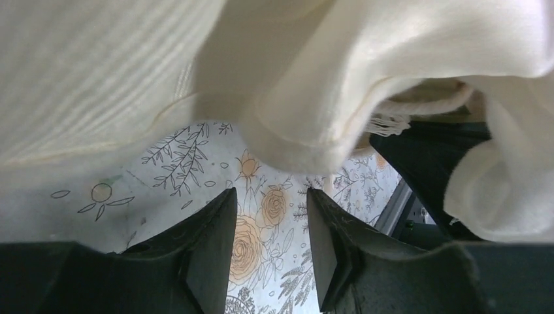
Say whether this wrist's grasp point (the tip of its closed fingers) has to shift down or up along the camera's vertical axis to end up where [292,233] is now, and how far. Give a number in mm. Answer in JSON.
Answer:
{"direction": "down", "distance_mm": 39}

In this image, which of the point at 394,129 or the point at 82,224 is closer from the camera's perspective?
the point at 82,224

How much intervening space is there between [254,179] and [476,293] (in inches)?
6.64

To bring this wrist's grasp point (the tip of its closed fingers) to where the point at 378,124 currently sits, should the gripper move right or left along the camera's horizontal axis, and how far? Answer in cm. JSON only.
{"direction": "right", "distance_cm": 5.8}

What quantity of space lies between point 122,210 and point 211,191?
5.0 cm

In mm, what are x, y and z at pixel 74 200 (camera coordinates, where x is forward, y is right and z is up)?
(114, -84, -17)

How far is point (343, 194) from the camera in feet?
0.950

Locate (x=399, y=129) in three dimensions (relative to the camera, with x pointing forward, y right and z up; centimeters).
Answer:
(15.3, 6.6, 1.6)

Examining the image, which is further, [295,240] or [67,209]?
[295,240]

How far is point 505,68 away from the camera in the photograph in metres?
0.053

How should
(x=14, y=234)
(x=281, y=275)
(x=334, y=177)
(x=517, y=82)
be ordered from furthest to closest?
(x=334, y=177) → (x=281, y=275) → (x=14, y=234) → (x=517, y=82)

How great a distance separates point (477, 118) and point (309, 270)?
164mm

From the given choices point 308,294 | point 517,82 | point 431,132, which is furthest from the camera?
point 308,294

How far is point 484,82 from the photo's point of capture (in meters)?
0.085

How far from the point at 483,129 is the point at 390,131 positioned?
0.045 metres

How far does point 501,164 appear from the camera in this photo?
0.344 feet

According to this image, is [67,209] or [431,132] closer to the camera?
[67,209]

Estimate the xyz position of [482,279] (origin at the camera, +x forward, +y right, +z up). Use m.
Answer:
(0.031, 0.023, -0.013)

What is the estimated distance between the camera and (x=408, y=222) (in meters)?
0.397

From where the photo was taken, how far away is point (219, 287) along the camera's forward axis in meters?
0.097

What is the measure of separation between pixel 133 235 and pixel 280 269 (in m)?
0.113

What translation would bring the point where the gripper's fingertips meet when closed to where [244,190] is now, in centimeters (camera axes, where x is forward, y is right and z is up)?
(3.6, -2.0, -0.1)

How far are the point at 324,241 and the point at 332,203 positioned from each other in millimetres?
25

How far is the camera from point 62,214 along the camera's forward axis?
11.1 centimetres

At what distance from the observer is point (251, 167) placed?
193 millimetres

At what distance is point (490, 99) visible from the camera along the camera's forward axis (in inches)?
3.53

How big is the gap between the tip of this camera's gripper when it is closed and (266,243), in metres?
0.063
